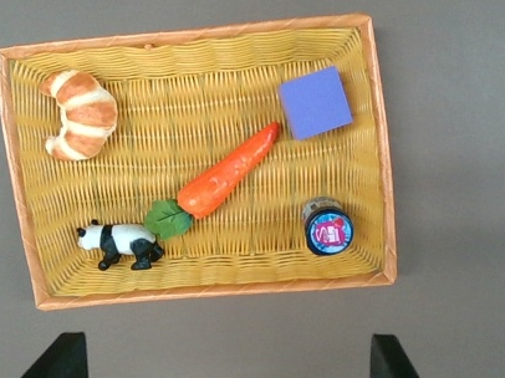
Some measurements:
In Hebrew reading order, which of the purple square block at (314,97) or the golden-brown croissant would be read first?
the purple square block
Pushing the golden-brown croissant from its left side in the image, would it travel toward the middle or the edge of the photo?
the middle
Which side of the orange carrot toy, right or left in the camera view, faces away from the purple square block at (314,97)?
left
